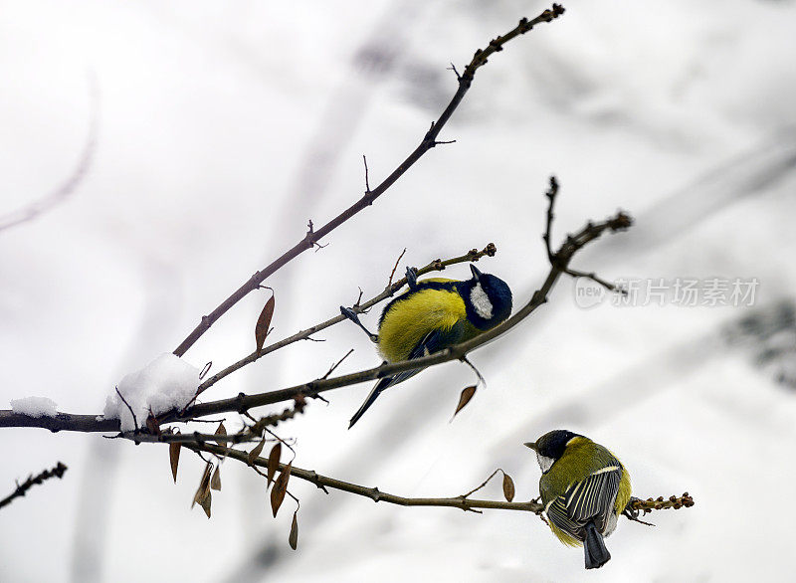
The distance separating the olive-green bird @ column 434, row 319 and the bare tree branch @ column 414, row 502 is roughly 21 cm.
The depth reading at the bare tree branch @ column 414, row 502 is 44 cm.
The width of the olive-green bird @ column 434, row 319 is 6 cm.
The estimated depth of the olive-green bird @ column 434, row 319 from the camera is 63 cm.
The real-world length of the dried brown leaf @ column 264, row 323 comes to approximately 3 cm.
